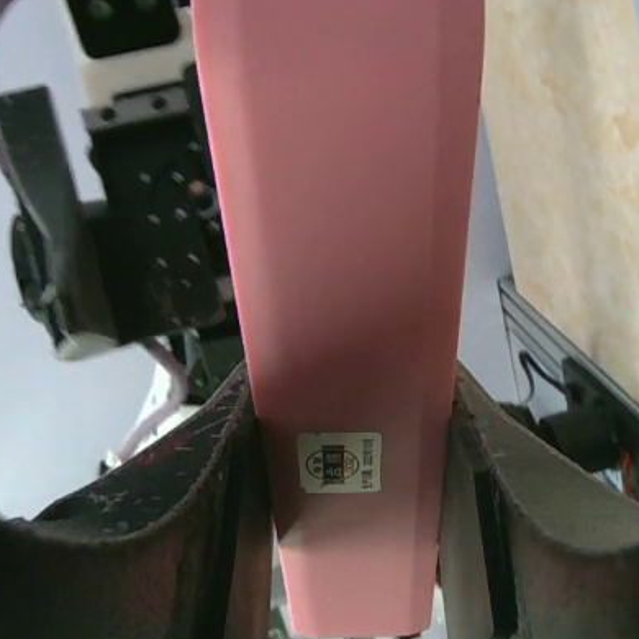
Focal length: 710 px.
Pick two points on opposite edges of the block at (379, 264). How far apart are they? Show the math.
Physical size ≈ 3.1 cm
Opposite edges: (230, 264), (464, 264)
Apparent size = 464 - 230 = 234 px
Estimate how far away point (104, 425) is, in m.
0.891
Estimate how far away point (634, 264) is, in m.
0.534
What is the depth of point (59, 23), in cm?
74.6
